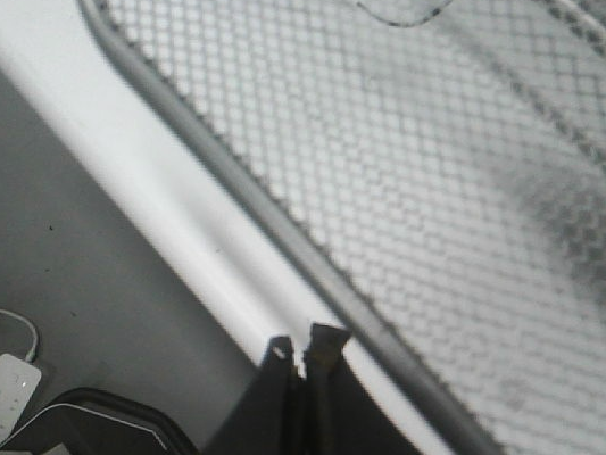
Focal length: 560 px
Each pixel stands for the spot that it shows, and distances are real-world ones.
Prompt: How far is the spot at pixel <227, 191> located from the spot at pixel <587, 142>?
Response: 13.1 cm

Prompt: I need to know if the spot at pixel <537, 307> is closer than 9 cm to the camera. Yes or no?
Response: no

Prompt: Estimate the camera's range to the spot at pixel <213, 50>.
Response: 21.8 cm

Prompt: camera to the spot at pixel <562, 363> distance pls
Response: 18.4 cm

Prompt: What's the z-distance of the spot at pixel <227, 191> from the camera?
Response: 20.3 cm

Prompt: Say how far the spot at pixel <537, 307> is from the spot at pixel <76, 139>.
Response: 17.5 cm

